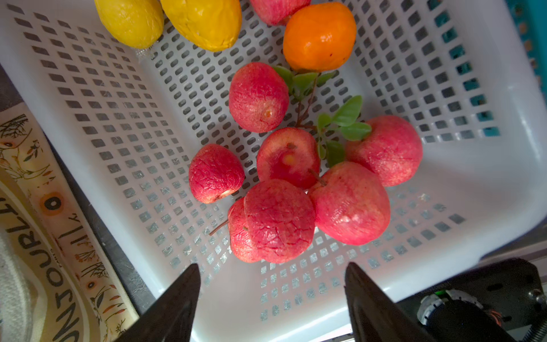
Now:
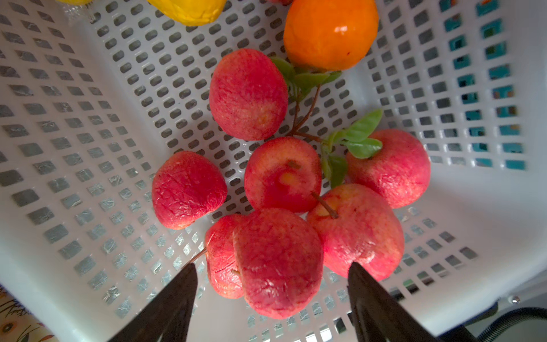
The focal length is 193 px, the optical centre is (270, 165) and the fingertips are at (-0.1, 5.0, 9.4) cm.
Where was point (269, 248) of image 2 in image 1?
[266, 201]
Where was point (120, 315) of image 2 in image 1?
[173, 267]
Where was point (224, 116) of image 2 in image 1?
[238, 112]
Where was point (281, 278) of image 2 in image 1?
[274, 221]
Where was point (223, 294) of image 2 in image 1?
[241, 256]
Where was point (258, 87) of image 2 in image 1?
[260, 87]
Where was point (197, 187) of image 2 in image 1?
[220, 167]
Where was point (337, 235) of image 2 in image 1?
[325, 198]
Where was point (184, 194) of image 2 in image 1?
[210, 172]
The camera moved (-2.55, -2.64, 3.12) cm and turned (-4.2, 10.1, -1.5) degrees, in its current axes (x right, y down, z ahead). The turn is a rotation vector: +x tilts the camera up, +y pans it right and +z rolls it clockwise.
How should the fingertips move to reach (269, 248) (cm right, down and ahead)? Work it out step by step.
Same point in image 1: (266, 201)
Lens distortion: small
With the camera's turn undone = (266, 201) rotated by (4.2, -10.1, 1.5) degrees = (231, 186)
Disparity in y = 186 - 248 = -62 px
Pixels from centre = 186 - 165 = 21 px
Depth = (focal length * move down - pixels from centre * move ahead) / disparity = (193 * (-2.64) - 21 * 3.12) / (-62) = (-509.52 - 65.52) / (-62) = -575.04 / (-62) = 9.3 cm
Right of the camera ≈ 0.0 cm
Down from the camera ≈ 3.7 cm
Offset = (right, down, depth) - fingertips = (0.0, 3.7, 9.3) - (-0.1, 5.0, 9.4) = (0.1, -1.3, -0.1) cm
Would closing now pinch that exact spot? maybe
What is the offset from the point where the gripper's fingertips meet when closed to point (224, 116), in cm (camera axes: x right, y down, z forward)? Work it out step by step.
Same point in image 1: (238, 112)
Lens distortion: small
With the camera's turn undone = (238, 112) rotated by (4.2, -10.1, 1.5) degrees = (202, 92)
Disparity in y = 92 - 116 = -24 px
Pixels from centre = 92 - 165 = -73 px
Depth = (focal length * move down - pixels from centre * move ahead) / disparity = (193 * (-2.64) - (-73) * 3.12) / (-24) = (-509.52 - (-227.76)) / (-24) = -281.76 / (-24) = 11.7 cm
Right of the camera ≈ -2.8 cm
Down from the camera ≈ -2.8 cm
Offset = (right, down, depth) - fingertips = (-2.8, -2.8, 11.7) - (-0.1, 5.0, 9.4) = (-2.7, -7.8, 2.3) cm
Would closing now pinch that exact spot? no
